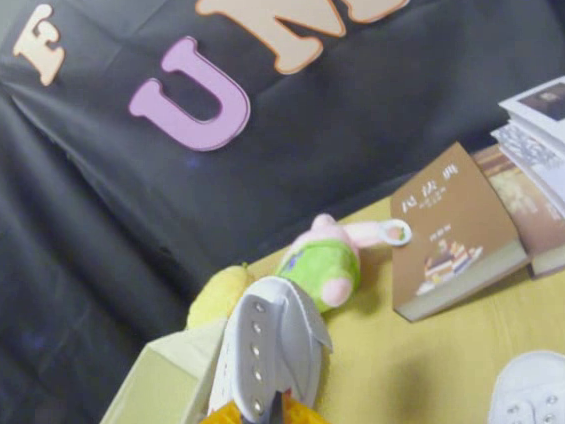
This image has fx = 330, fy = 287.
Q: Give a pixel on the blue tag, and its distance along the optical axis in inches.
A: No blue tag in this image
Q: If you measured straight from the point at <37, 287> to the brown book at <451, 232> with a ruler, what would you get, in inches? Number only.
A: 42.1
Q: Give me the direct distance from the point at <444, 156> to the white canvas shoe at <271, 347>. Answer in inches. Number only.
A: 20.2
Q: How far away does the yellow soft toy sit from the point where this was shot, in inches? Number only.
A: 23.3
